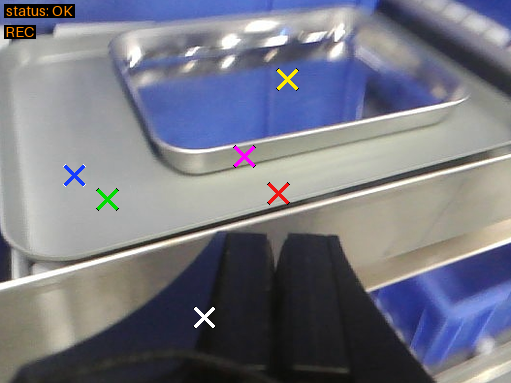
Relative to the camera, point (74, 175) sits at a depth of 0.310 metres.
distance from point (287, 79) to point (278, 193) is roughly 0.155 metres
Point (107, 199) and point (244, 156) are 0.087 metres apart.
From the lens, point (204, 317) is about 0.080 metres away.
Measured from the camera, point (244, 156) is 0.290 metres away.
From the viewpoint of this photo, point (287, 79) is 0.421 metres away.
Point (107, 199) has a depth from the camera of 0.294 metres.
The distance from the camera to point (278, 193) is 0.304 metres.
